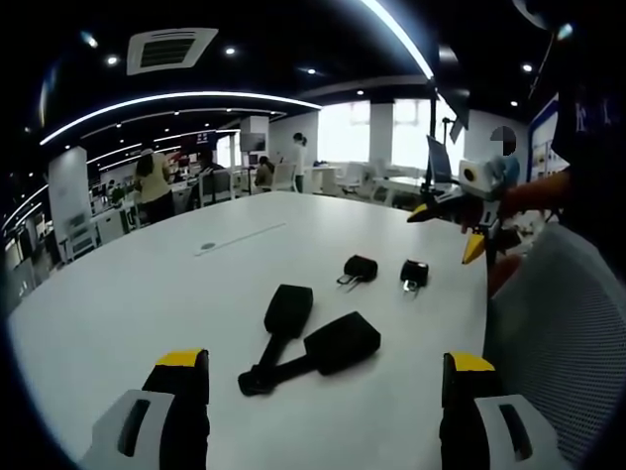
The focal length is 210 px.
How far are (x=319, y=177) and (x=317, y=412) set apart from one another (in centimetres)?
382.1

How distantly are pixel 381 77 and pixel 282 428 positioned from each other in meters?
4.727

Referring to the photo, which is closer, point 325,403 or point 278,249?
point 325,403

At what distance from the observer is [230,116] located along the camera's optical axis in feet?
17.423

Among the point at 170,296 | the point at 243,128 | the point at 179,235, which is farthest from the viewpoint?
the point at 243,128

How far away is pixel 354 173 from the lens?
3389mm

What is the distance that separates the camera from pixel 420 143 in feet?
11.255

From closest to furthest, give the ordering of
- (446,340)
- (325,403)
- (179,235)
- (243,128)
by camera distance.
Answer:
(325,403)
(446,340)
(179,235)
(243,128)

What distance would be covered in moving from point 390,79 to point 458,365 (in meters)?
4.601

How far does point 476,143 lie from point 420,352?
413.5 centimetres

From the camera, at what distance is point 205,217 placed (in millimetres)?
787

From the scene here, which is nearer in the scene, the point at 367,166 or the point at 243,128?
the point at 367,166

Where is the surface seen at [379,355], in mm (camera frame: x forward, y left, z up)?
(202, -75, -136)

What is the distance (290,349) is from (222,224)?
57.1 centimetres

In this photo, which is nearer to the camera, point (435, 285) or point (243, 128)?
point (435, 285)

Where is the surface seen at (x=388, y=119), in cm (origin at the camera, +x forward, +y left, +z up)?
(372.7, -153.2, 245.1)

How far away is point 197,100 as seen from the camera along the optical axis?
360.5 cm

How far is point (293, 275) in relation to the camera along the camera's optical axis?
14.65 inches

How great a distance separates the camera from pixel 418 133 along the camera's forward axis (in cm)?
341.0

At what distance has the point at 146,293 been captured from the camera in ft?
1.020

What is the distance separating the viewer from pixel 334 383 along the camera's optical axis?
0.567 feet

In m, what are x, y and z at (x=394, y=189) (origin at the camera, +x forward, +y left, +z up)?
(2.125, -0.876, 0.501)

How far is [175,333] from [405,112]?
4.658 meters
